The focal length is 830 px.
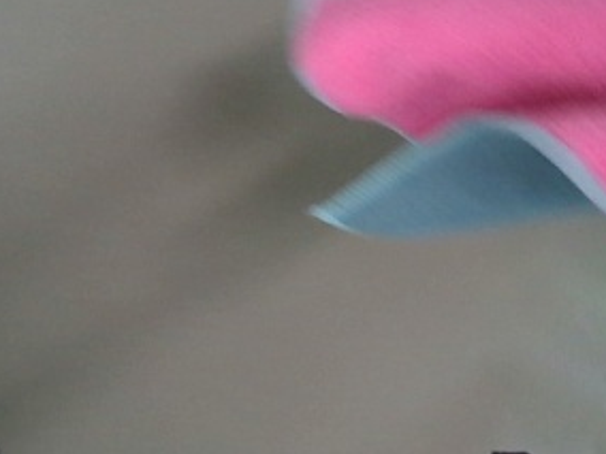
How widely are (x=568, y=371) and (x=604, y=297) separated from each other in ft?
0.281

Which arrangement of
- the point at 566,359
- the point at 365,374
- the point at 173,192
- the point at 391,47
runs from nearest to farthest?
1. the point at 391,47
2. the point at 173,192
3. the point at 365,374
4. the point at 566,359

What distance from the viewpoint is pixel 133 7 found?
20.62 inches

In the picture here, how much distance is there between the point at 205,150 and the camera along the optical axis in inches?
22.31

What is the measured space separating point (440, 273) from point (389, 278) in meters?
0.057

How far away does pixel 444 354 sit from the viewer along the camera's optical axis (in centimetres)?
72.1

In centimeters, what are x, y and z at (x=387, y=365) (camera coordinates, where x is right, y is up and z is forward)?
(6.8, -11.2, 68.5)

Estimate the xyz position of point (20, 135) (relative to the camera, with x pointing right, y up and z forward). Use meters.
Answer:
(-0.170, 0.056, 0.494)

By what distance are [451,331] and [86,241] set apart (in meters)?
0.339

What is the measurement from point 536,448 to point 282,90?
1.457 feet

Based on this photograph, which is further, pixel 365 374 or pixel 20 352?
pixel 365 374

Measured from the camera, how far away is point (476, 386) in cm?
74.8

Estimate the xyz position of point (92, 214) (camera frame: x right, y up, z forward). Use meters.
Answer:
(-0.134, 0.009, 0.527)

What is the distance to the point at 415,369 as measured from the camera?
2.306ft

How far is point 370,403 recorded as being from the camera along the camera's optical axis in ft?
2.226

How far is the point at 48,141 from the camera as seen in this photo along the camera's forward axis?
1.653 feet

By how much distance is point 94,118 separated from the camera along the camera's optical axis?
51.9 cm

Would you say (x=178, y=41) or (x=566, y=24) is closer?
(x=566, y=24)

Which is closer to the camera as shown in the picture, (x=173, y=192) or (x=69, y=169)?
(x=69, y=169)

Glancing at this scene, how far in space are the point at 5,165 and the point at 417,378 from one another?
38.3cm

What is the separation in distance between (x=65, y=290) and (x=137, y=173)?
0.087 metres

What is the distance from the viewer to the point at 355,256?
65.2 cm

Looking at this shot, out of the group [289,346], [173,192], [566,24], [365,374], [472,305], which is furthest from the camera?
[472,305]
